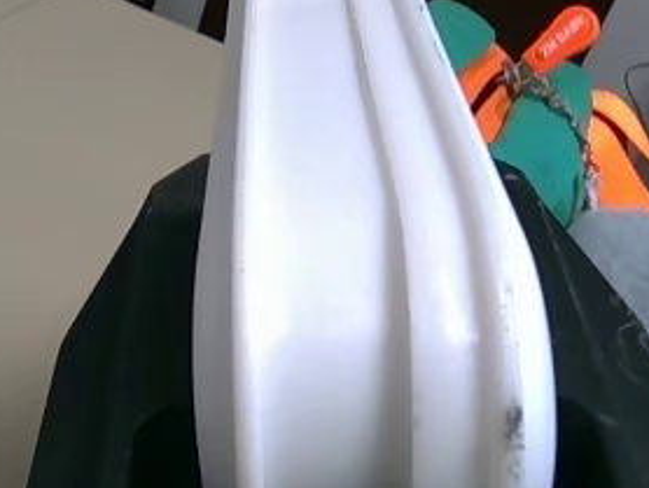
For this image, determine the depth of the case at (x=358, y=215). (Unit: centimetres)
8.3 cm
Give the depth of the spot at (x=356, y=108) relative to the camera. (Unit: centimetres)
9.4 cm
the depth at the spot at (x=391, y=449)? (Unit: centimetres)
7.6 cm
